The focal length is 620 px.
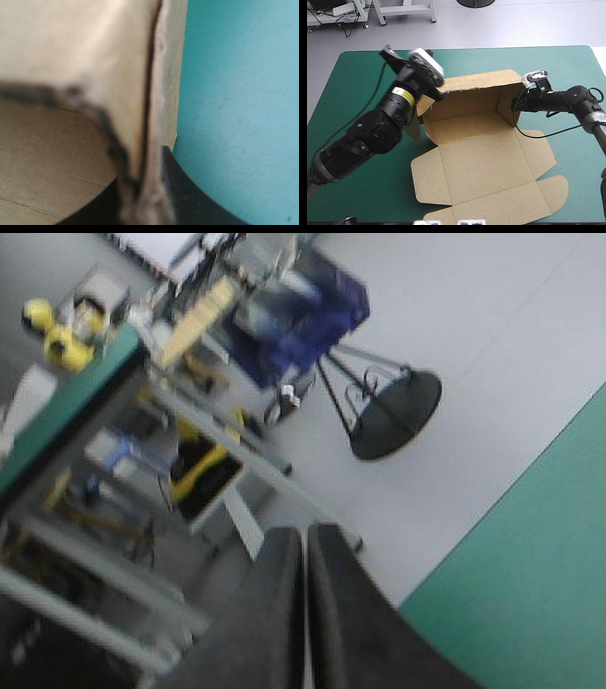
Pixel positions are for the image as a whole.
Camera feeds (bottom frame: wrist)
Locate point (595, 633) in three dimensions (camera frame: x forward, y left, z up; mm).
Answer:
(499, -224, -131)

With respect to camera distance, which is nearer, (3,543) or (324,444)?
(3,543)

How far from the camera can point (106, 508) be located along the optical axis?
13.520 feet

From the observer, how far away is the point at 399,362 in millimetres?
2904

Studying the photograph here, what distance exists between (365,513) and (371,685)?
2.39 m

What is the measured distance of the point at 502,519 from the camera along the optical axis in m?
0.65

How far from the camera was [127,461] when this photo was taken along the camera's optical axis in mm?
4623

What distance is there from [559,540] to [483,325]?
2.12 metres

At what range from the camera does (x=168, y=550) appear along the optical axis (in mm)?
3846

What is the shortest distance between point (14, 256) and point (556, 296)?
3.84m

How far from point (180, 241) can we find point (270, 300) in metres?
2.54

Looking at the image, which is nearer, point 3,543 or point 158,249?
point 3,543

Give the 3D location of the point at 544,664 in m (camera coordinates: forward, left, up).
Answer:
(0.514, -0.190, -0.159)

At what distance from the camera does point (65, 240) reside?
14.833 ft

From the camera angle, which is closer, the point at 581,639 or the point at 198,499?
the point at 581,639

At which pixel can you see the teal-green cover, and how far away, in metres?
(567, 553), 0.561 metres

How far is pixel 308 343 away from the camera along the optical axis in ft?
8.40

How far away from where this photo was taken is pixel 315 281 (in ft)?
7.93
